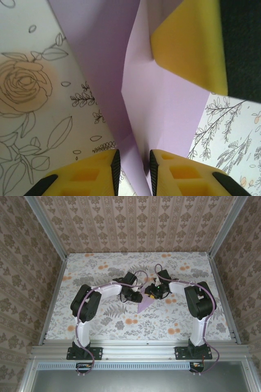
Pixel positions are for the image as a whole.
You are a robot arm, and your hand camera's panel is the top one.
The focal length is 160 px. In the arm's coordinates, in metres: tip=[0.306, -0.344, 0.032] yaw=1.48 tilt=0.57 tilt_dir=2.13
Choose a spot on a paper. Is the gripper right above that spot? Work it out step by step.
Paper: at (163, 102)
Going straight down, the gripper lands at: (124, 146)
Error right in the image ≈ 0.031 m
Error up in the image ≈ 0.028 m
Image right, in the arm's axes = (cos(yaw), sin(yaw)) = (cos(1.48), sin(1.48)) = (0.091, 0.996)
Image up, in the arm's axes = (-sin(yaw), cos(yaw)) = (-0.996, 0.091)
Move = error right · image right + error up · image up = 0.031 · (0.091, 0.996) + 0.028 · (-0.996, 0.091) = (-0.025, 0.033) m
Target = tip + move = (0.306, -0.344) + (-0.025, 0.033) = (0.281, -0.311) m
Length of the move = √((-0.025)² + 0.033²) = 0.041 m
Lined up (within 0.02 m)? 0.041 ≥ 0.02, so no
